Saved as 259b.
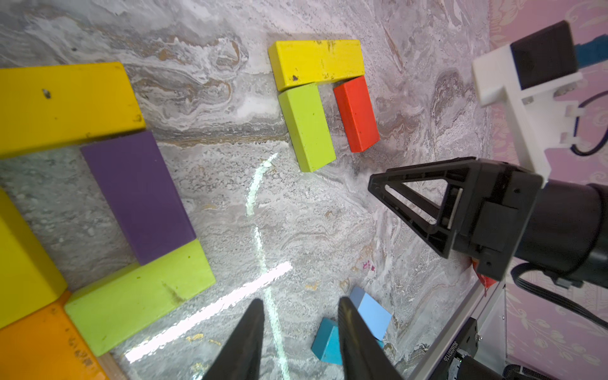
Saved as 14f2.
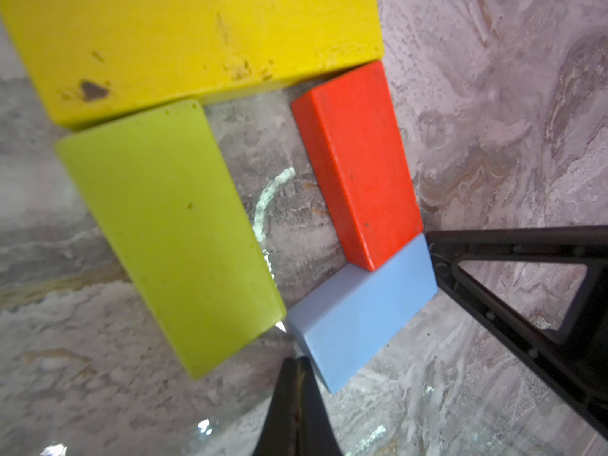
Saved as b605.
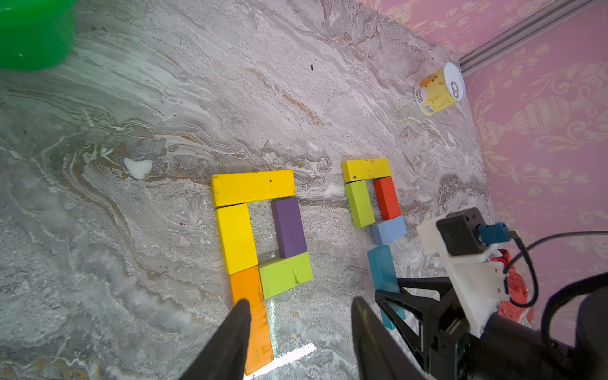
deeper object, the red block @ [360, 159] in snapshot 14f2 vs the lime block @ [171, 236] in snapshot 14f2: the red block
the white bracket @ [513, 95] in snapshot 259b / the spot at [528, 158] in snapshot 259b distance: 3.9 centimeters
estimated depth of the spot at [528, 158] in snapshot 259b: 13.4 centimeters
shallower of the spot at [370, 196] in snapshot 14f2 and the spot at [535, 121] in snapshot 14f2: the spot at [370, 196] in snapshot 14f2
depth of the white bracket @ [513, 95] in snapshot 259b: 13.8 centimeters
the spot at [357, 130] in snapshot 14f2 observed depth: 8.0 centimeters
